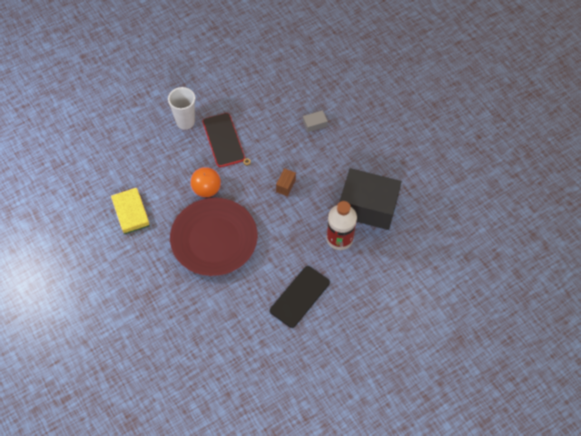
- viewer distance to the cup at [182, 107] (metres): 2.27
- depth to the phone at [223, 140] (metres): 2.25
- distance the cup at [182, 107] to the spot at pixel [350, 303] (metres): 0.67
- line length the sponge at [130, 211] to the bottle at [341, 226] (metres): 0.51
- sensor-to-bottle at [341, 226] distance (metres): 2.02
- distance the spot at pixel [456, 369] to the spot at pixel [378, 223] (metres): 0.39
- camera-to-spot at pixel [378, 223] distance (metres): 2.13
